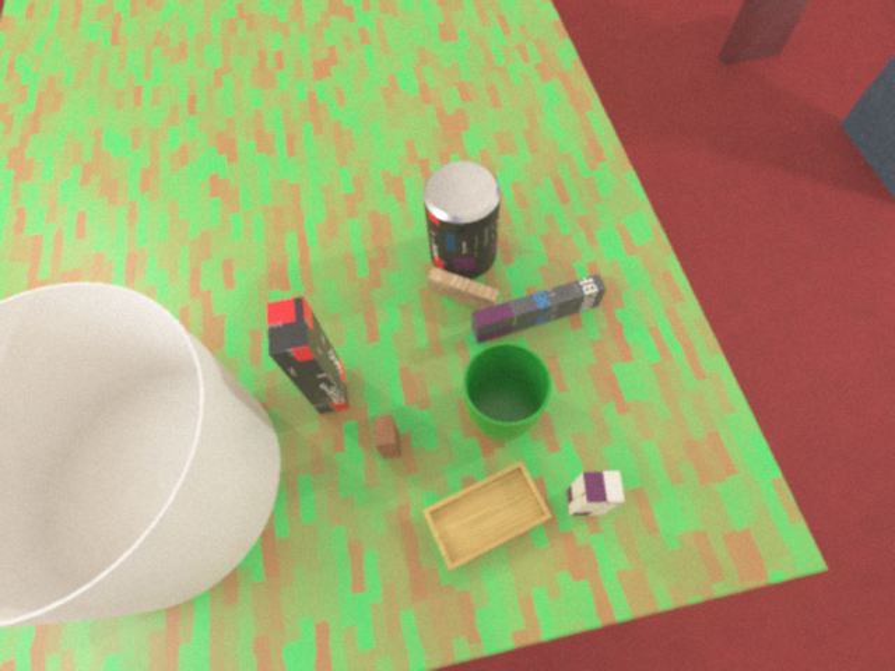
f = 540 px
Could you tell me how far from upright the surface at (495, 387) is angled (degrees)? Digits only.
89
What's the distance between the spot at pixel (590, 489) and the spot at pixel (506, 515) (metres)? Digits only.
0.098
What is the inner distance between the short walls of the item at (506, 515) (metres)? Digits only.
0.090
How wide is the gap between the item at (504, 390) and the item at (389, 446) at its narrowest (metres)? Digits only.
0.065
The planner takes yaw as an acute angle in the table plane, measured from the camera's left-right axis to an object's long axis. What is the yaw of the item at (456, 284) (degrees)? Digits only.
24
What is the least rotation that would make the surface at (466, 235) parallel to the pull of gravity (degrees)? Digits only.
0
